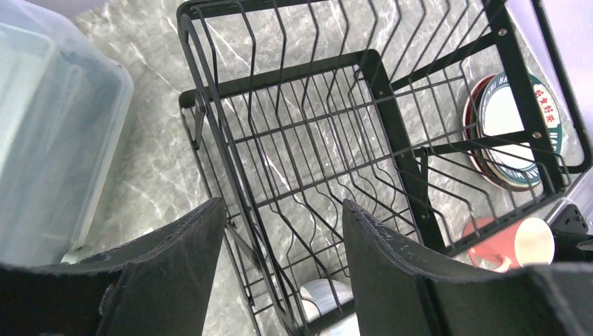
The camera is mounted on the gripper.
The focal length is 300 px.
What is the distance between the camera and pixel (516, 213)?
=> 24.1 cm
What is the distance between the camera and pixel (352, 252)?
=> 11.9 cm
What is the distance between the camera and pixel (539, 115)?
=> 25.8 cm
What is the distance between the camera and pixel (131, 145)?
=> 37.7 cm
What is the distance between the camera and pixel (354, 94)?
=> 48.4 cm
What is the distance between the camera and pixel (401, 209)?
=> 49.3 cm
